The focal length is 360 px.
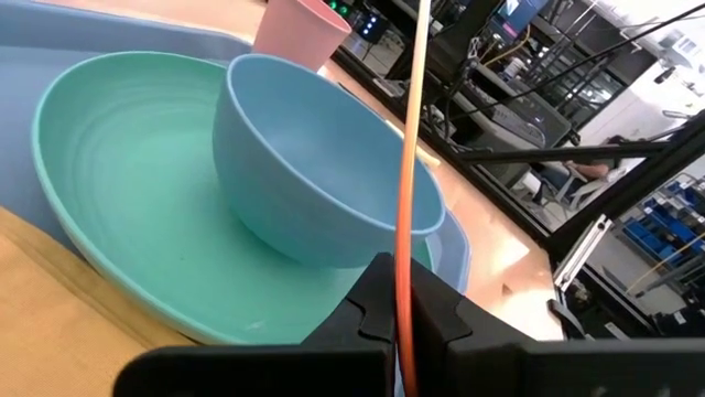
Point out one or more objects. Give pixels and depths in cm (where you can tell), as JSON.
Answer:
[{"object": "bowl", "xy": [320, 165], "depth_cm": 26.8}, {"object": "orange handle", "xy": [410, 165]}]

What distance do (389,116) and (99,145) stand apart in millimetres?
505

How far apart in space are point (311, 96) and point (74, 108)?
0.454ft

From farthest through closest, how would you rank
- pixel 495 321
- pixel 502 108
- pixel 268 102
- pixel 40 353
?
1. pixel 502 108
2. pixel 268 102
3. pixel 40 353
4. pixel 495 321

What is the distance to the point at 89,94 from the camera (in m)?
0.197

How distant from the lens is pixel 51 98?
16.6 cm

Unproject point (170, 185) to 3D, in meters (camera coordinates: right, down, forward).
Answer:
(-0.109, -0.010, 0.209)

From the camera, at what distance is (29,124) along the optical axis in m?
0.189

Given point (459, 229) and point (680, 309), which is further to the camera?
point (680, 309)

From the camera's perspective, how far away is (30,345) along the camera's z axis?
120 millimetres

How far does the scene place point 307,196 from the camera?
0.149m

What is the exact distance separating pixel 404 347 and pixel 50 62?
0.288m

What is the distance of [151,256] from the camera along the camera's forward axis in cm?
17.0

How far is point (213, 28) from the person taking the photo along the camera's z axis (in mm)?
437

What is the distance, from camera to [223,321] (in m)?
0.169

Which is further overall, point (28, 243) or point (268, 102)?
point (268, 102)

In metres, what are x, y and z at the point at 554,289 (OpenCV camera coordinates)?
(0.285, 0.124, 0.506)

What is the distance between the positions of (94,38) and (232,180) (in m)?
0.194
